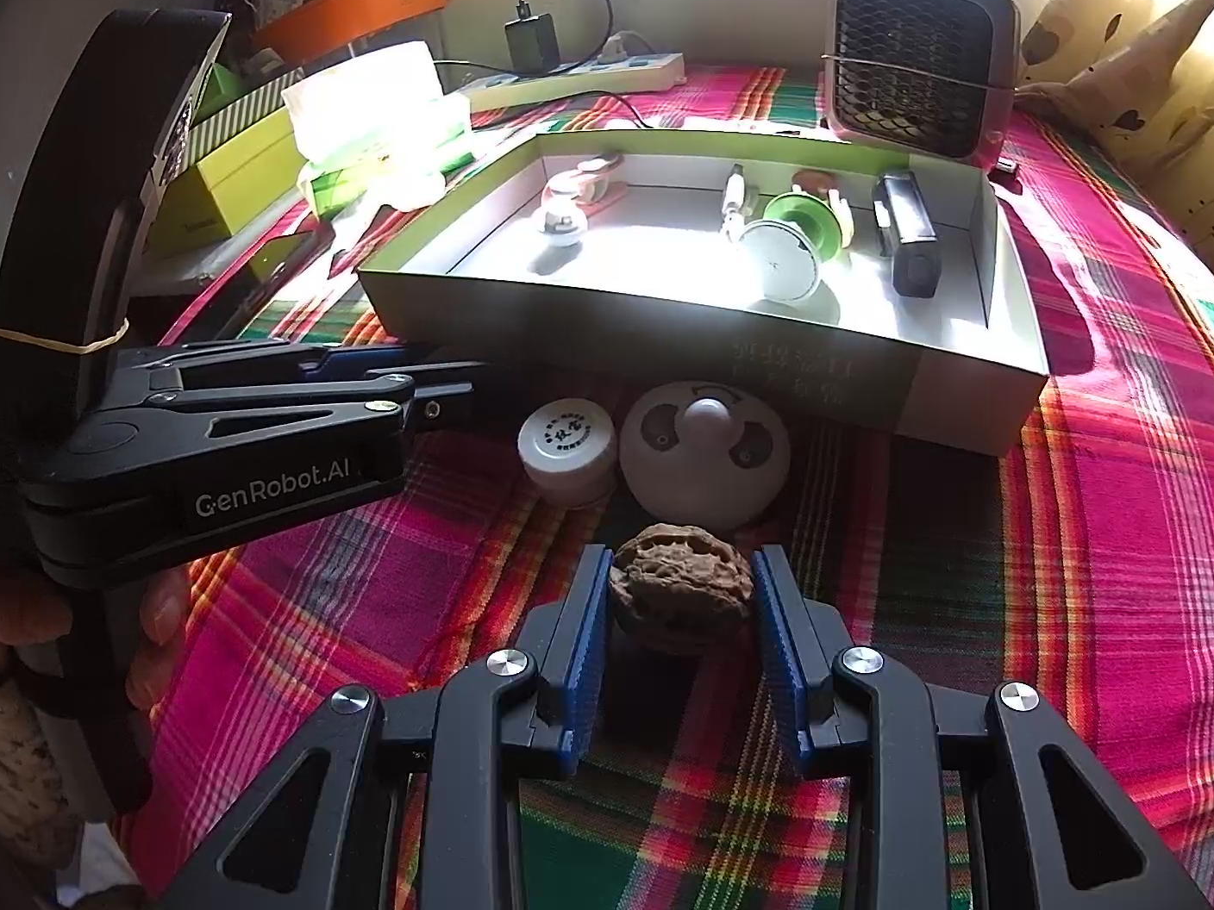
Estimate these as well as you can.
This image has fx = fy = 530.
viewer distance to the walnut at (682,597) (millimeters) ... 104
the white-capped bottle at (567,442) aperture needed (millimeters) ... 27
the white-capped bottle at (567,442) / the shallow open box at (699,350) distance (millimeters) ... 45
